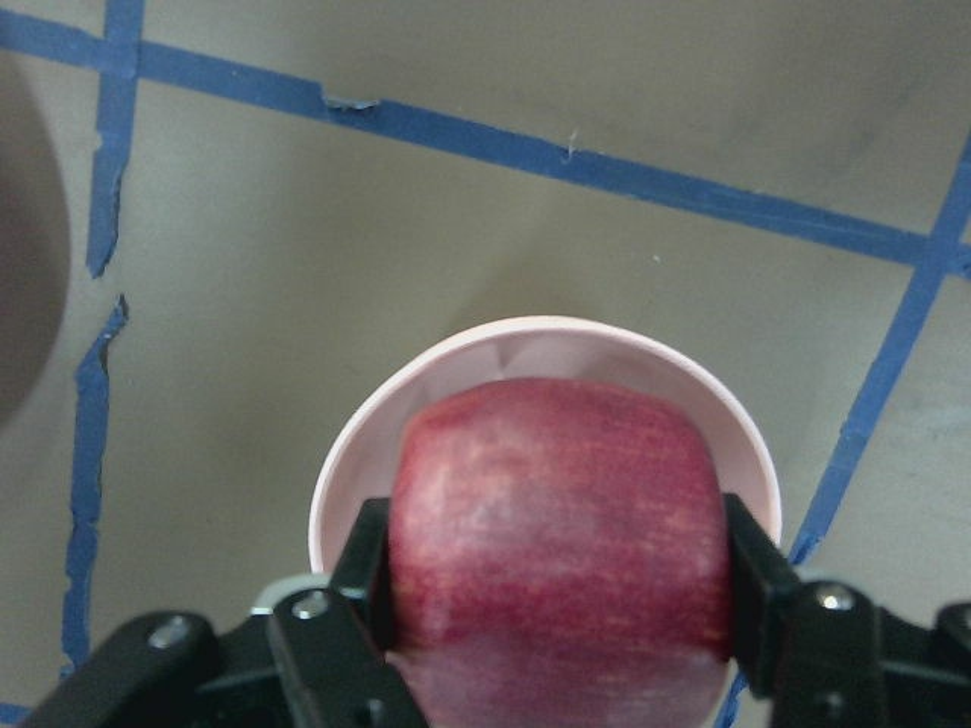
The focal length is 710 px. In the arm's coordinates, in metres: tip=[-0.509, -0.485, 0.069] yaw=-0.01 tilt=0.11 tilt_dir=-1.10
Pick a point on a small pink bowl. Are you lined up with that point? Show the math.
Small pink bowl: at (607, 351)
Where the gripper would land: (548, 533)
Error right in the image ≈ 0.024 m
Error up in the image ≈ 0.024 m
Image right, in the arm's axes = (cos(yaw), sin(yaw)) = (cos(-0.01), sin(-0.01)) = (1.000, -0.010)
Image up, in the arm's axes = (-sin(yaw), cos(yaw)) = (0.010, 1.000)
Move = error right · image right + error up · image up = 0.024 · (1.000, -0.010) + 0.024 · (0.010, 1.000) = (0.024, 0.024) m
New position = tip + move = (-0.509, -0.485) + (0.024, 0.024) = (-0.485, -0.461) m
Distance to move = √(0.024² + 0.024²) = 0.034 m
Lined up (within 0.02 m)? 0.034 ≥ 0.02, so no
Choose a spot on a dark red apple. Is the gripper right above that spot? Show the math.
Dark red apple: at (556, 525)
Where the gripper would land: (548, 533)
Error right in the image ≈ -0.001 m
Error up in the image ≈ 0.019 m
Image right, in the arm's axes = (cos(yaw), sin(yaw)) = (cos(-0.01), sin(-0.01)) = (1.000, -0.010)
Image up, in the arm's axes = (-sin(yaw), cos(yaw)) = (0.010, 1.000)
Move = error right · image right + error up · image up = -0.001 · (1.000, -0.010) + 0.019 · (0.010, 1.000) = (-0.001, 0.019) m
New position = tip + move = (-0.509, -0.485) + (-0.001, 0.019) = (-0.510, -0.466) m
Distance to move = √((-0.001)² + 0.019²) = 0.019 m
Lined up (within 0.02 m)? 0.019 < 0.02, so yes
